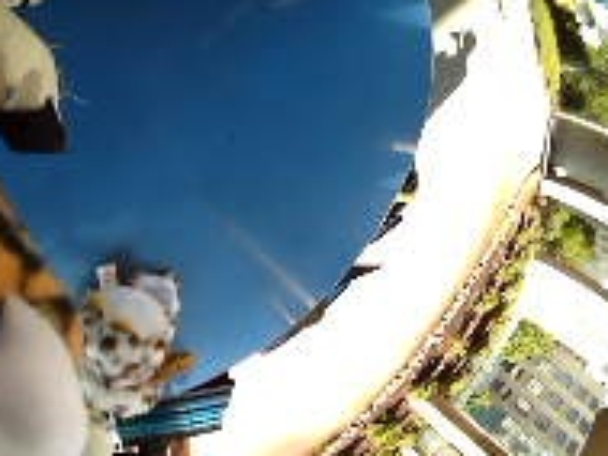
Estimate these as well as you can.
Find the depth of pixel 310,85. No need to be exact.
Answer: 24 cm
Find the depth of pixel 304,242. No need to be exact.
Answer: 31 cm
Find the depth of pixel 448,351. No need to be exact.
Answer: 438 cm
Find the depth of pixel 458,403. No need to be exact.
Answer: 412 cm
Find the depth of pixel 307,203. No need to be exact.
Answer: 29 cm
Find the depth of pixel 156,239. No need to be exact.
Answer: 20 cm
